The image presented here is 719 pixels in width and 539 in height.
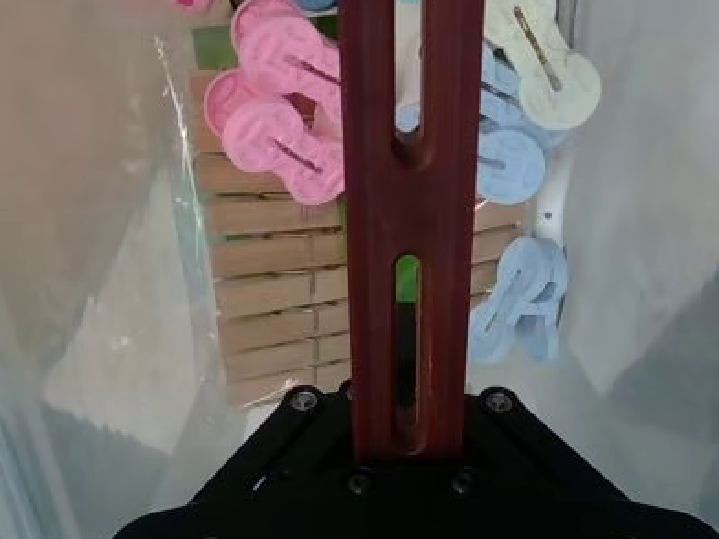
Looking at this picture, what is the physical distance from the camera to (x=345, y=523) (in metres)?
0.118

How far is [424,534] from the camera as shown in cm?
11.6

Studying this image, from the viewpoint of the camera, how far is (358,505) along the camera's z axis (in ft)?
0.397

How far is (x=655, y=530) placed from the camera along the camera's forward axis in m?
0.116

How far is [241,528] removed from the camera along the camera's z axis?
0.117m

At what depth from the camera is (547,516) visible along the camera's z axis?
11.9 cm

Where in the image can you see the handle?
(402,74)

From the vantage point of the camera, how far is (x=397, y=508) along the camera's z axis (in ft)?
0.394

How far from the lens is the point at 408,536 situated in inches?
4.55
